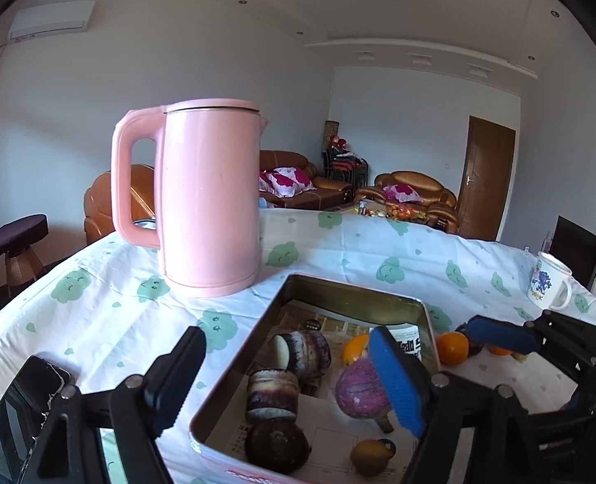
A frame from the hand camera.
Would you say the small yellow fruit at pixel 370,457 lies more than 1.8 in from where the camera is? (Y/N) Y
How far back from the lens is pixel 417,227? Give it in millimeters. about 449 mm
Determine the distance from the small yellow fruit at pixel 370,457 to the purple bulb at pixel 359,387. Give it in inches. about 2.0 in
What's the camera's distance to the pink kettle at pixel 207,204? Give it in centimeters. about 25.7 cm
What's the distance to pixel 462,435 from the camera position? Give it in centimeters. about 12.7 cm
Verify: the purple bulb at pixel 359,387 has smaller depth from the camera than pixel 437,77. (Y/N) Y
